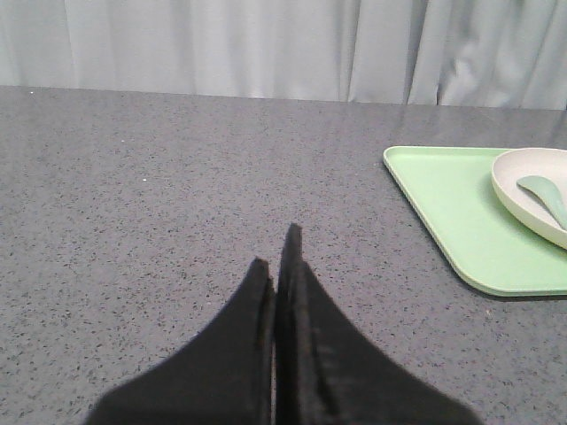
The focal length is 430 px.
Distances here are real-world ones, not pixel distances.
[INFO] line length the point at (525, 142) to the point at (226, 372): 0.720 m
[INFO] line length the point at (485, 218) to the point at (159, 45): 0.527 m
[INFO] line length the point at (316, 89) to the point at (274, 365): 0.680 m
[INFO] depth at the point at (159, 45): 0.678 m
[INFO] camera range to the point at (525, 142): 0.670 m
